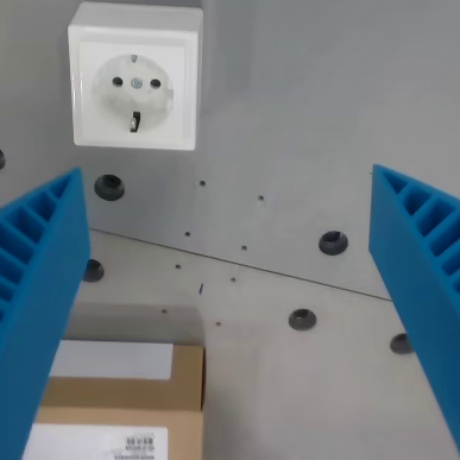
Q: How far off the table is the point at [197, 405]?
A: Its height is 5.8 centimeters.
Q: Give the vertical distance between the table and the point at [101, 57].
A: It's 4.7 centimeters up.
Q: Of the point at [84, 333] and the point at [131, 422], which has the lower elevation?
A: The point at [84, 333] is lower.
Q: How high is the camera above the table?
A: It's 37.7 centimeters up.
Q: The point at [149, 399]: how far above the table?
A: It's 5.5 centimeters up.
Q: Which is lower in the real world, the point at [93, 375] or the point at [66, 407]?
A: The point at [93, 375] is lower.
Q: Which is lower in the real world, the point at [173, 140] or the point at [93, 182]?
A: The point at [93, 182] is lower.
